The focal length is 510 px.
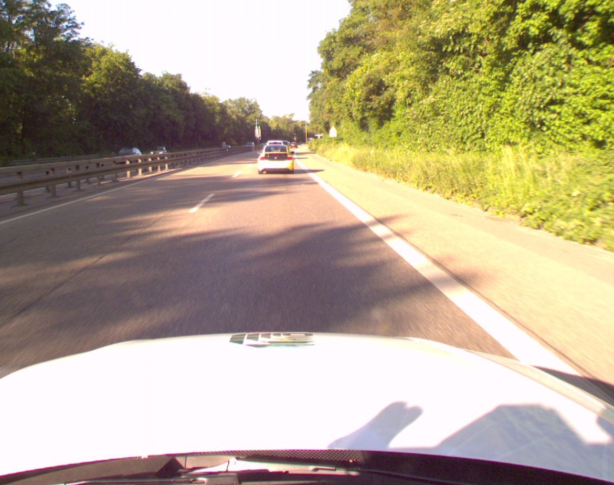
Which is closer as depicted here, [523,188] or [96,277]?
[96,277]

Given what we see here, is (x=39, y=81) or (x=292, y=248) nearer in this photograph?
(x=292, y=248)

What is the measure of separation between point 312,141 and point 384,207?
184 feet

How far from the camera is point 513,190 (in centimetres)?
1128

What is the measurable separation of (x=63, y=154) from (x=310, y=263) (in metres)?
51.4

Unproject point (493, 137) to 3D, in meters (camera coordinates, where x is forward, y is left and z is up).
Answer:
(18.17, -6.50, 3.68)

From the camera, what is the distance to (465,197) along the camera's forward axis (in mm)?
13114

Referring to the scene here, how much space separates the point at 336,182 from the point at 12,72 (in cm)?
3022

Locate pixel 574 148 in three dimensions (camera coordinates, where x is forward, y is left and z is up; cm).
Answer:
(1399, -705, 254)

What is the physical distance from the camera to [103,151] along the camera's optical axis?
5570 cm

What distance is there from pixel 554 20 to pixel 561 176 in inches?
255

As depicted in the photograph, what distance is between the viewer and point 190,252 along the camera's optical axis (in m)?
7.13

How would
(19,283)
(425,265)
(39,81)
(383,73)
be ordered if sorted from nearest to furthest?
1. (19,283)
2. (425,265)
3. (383,73)
4. (39,81)

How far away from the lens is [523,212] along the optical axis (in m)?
10.3

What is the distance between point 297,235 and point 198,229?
179 centimetres

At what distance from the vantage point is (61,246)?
7538 millimetres

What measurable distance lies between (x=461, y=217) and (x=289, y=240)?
4.11m

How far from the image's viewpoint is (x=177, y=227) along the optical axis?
9233 millimetres

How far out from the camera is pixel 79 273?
6.00 metres

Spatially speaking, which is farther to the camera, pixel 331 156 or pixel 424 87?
pixel 331 156

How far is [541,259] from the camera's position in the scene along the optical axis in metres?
6.91

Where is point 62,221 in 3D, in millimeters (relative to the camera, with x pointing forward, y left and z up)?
(9722, 4820, 384)

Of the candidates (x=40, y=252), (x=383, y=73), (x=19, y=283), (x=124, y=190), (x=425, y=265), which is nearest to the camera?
(x=19, y=283)
